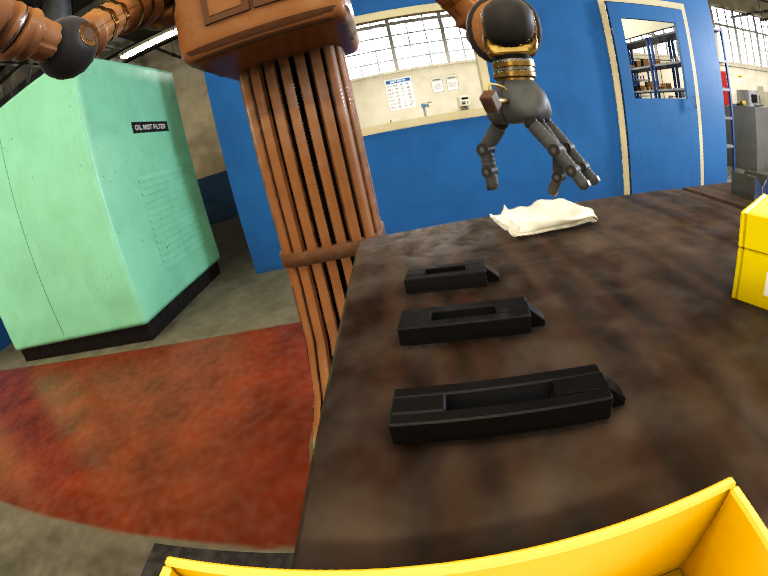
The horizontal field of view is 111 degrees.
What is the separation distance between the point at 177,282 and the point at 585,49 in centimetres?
413.0

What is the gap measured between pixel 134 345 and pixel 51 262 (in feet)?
3.219

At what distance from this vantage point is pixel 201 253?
3.538 meters

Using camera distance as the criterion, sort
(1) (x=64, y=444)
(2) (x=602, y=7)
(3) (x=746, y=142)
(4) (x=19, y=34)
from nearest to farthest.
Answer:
(4) (x=19, y=34) < (1) (x=64, y=444) < (2) (x=602, y=7) < (3) (x=746, y=142)

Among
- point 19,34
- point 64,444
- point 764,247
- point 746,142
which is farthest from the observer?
point 746,142

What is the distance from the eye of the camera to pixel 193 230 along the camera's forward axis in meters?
3.440

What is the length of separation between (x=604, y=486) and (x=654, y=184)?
416.2 cm

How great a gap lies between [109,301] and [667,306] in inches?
124.51

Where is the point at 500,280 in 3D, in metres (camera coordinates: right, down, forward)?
(0.114, -0.007, 0.376)

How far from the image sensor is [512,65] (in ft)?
1.457

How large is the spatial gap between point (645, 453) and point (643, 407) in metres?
0.035

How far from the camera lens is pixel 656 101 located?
2.897 m

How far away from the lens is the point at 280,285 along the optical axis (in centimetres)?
315.9

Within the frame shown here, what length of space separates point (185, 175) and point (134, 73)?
1124 mm

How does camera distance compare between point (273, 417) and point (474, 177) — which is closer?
point (273, 417)

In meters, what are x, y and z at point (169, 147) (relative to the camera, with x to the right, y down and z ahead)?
(-1.969, -1.289, 3.122)

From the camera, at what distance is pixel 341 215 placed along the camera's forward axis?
2.953 ft

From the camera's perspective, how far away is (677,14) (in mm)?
2514

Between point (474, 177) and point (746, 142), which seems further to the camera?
point (746, 142)

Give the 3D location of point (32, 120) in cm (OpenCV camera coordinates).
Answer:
(-258.7, -123.3, 191.9)

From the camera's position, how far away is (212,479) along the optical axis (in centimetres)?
126.1

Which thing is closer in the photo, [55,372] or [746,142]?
[55,372]

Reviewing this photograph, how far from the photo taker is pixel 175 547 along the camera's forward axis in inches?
37.85
